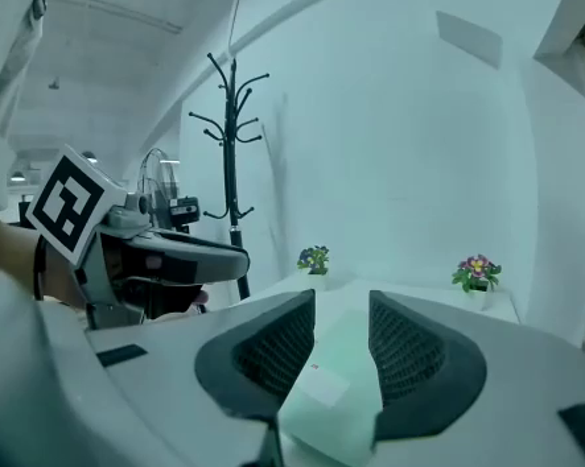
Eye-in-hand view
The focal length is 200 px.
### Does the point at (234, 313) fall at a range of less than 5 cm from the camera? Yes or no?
no

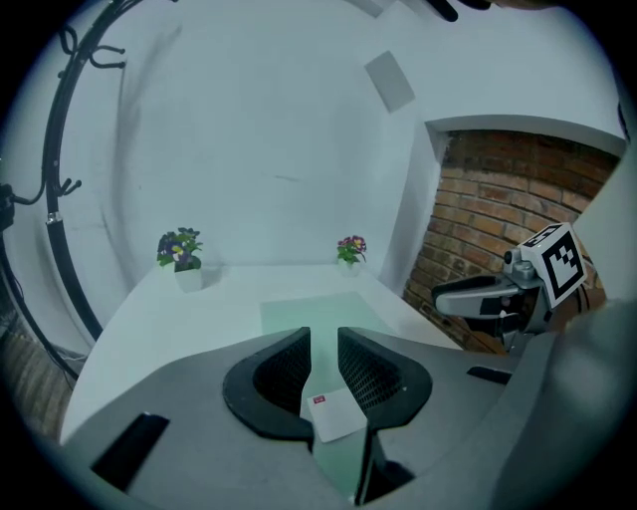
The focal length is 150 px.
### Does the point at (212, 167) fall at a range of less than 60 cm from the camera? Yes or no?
yes

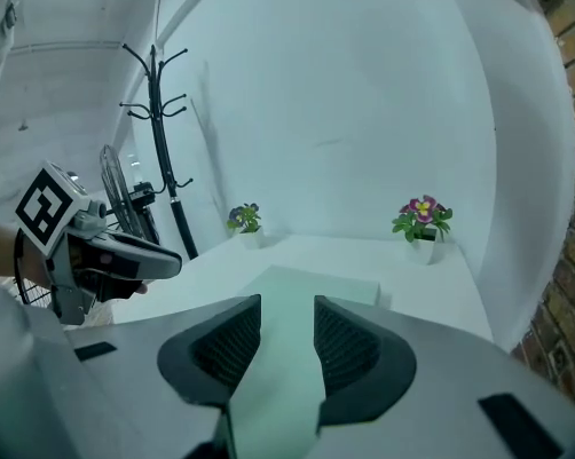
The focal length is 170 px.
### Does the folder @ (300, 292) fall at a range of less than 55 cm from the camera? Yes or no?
yes

